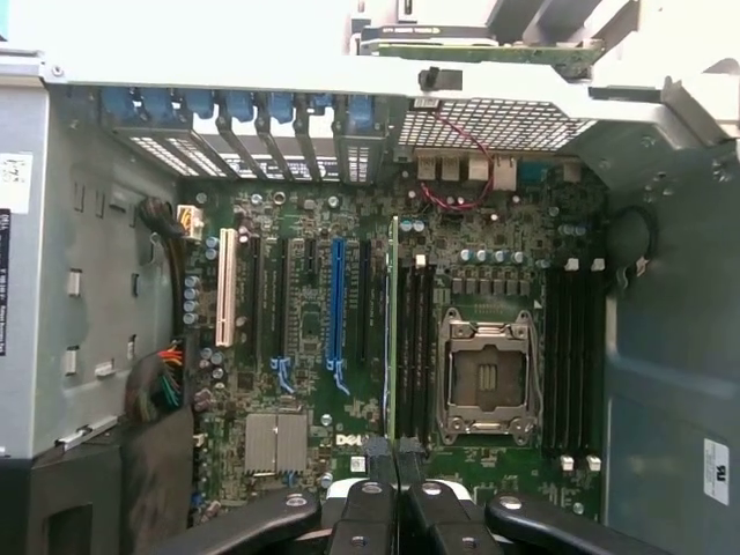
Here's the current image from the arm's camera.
> Where along the depth axis is point column 526, row 504, counting from the camera? Report lengths in centimeters.
Around 9.0 centimetres.
> Do you see a CPU socket anywhere?
Yes.
